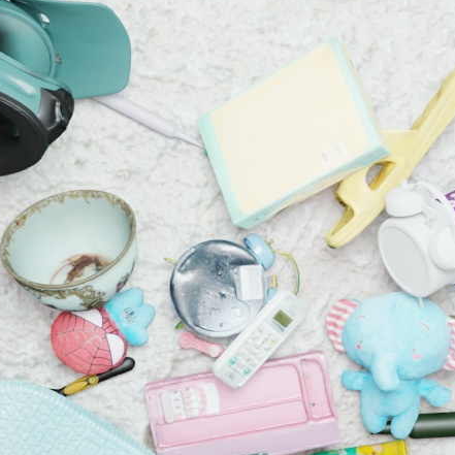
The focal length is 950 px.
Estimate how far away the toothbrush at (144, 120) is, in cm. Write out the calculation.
Opposite edges: (100, 96), (202, 148)
True span across the line of sight ≈ 13.8 cm
Apparent span = √((202 - 100)² + (148 - 96)²) = 114 px
Distance from the camera = focal length · true span / apparent span = 950 · 13.8 / 114 = 115.0 cm
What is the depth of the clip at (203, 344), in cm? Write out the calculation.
Opposite edges: (179, 336), (221, 353)
True span across the line of sight ≈ 5.6 cm
Apparent span = √((221 - 179)² + (353 - 336)²) = 45 px
Distance from the camera = focal length · true span / apparent span = 950 · 5.6 / 45 = 118.2 cm
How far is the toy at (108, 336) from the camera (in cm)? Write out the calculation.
Opposite edges: (52, 350), (155, 313)
True span across the line of sight ≈ 13.3 cm
Apparent span = √((155 - 52)² + (350 - 313)²) = 109 px
Distance from the camera = focal length · true span / apparent span = 950 · 13.3 / 109 = 115.9 cm
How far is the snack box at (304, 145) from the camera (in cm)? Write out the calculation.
Opposite edges: (214, 173), (364, 95)
True span across the line of sight ≈ 19.3 cm
Apparent span = √((364 - 214)² + (173 - 95)²) = 169 px
Distance from the camera = focal length · true span / apparent span = 950 · 19.3 / 169 = 108.5 cm
